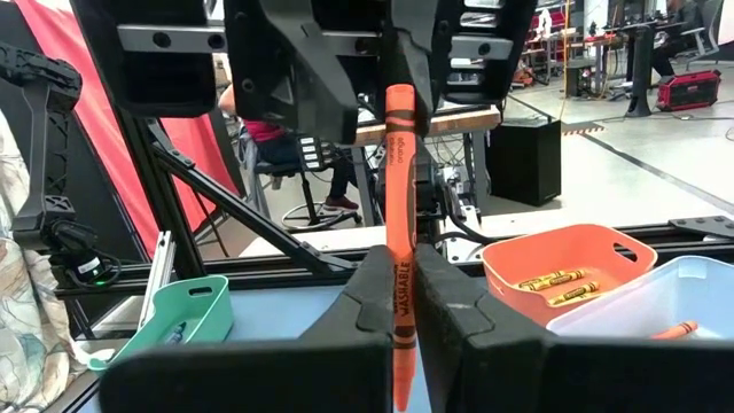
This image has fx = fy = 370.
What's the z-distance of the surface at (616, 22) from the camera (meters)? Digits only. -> 4.27
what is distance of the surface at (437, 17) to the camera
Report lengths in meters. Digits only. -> 0.16
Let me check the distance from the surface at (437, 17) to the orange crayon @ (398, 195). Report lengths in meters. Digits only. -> 0.10
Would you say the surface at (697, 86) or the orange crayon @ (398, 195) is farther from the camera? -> surface at (697, 86)
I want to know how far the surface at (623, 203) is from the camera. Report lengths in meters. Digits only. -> 2.46
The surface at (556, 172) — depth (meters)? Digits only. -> 2.63
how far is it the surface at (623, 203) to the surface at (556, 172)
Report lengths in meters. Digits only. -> 0.46
